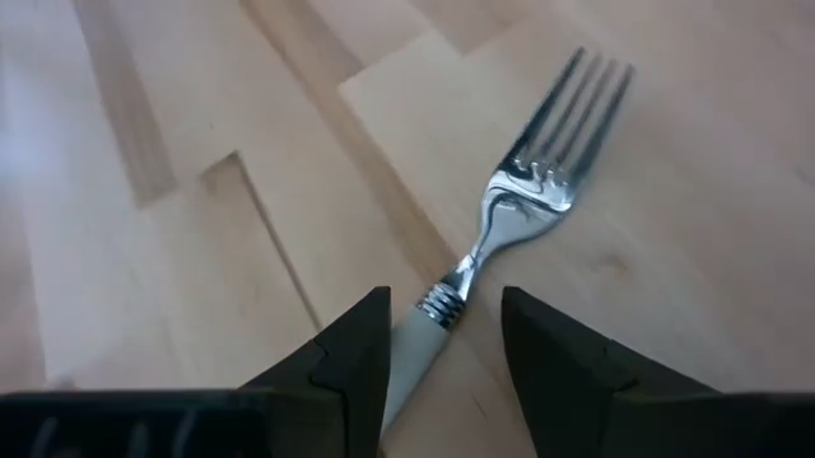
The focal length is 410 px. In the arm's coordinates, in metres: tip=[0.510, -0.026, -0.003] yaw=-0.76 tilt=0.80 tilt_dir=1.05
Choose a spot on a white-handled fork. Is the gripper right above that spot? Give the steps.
White-handled fork: pixel (535, 191)
Spot straight below the gripper: (449, 304)
Error right in the picture ≈ 0.026 m
Error up in the picture ≈ 0.030 m
Picture right, in the arm's axes = (cos(yaw), sin(yaw)) = (cos(-0.76), sin(-0.76)) = (0.725, -0.689)
Picture up, in the arm's axes = (-sin(yaw), cos(yaw)) = (0.689, 0.725)
Move = error right × picture right + error up × picture up = 0.026 × (0.725, -0.689) + 0.030 × (0.689, 0.725) = (0.040, 0.004) m
Target = tip + move = (0.510, -0.026) + (0.040, 0.004) = (0.550, -0.022) m
Length of the move = √(0.040² + 0.004²) = 0.040 m
Lined up (within 0.02 m)? 0.040 ≥ 0.02, so no
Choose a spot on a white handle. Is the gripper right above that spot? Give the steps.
White handle: pixel (414, 350)
Spot straight below the gripper: (449, 304)
Error right in the picture ≈ -0.009 m
Error up in the picture ≈ -0.013 m
Picture right, in the arm's axes = (cos(yaw), sin(yaw)) = (cos(-0.76), sin(-0.76)) = (0.725, -0.689)
Picture up, in the arm's axes = (-sin(yaw), cos(yaw)) = (0.689, 0.725)
Move = error right × picture right + error up × picture up = -0.009 × (0.725, -0.689) + (-0.013) × (0.689, 0.725) = (-0.015, -0.003) m
Target = tip + move = (0.510, -0.026) + (-0.015, -0.003) = (0.495, -0.029) m
Length of the move = √((-0.015)² + (-0.003)²) = 0.015 m
Lined up (within 0.02 m)? 0.015 < 0.02, so yes
